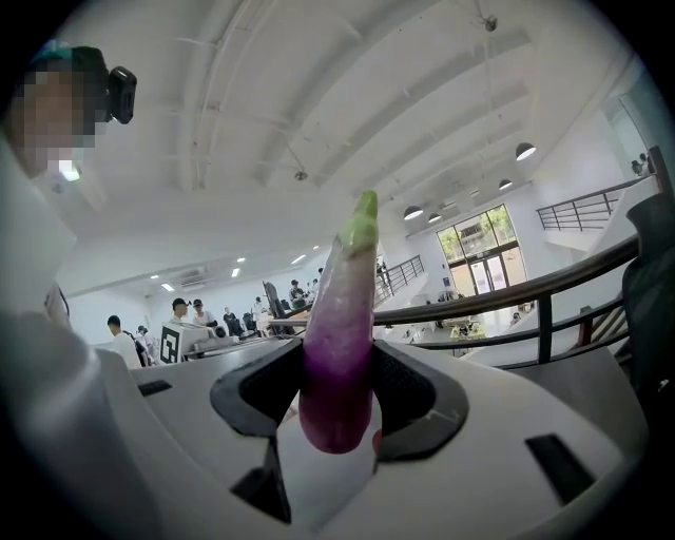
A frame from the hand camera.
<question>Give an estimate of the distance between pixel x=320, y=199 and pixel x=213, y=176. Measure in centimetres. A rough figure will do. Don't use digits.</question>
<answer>Two hundred fifty-four centimetres</answer>
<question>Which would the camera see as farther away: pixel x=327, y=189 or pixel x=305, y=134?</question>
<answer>Pixel x=327, y=189</answer>
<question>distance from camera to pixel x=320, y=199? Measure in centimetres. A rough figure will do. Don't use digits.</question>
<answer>Four hundred five centimetres</answer>
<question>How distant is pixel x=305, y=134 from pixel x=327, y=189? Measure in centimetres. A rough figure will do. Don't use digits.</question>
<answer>One hundred ninety-one centimetres</answer>
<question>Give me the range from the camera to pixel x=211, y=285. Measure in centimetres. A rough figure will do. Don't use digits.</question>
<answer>Five hundred forty centimetres</answer>
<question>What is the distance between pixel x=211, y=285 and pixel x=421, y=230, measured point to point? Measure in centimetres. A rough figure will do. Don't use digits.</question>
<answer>Nine hundred thirty-one centimetres</answer>
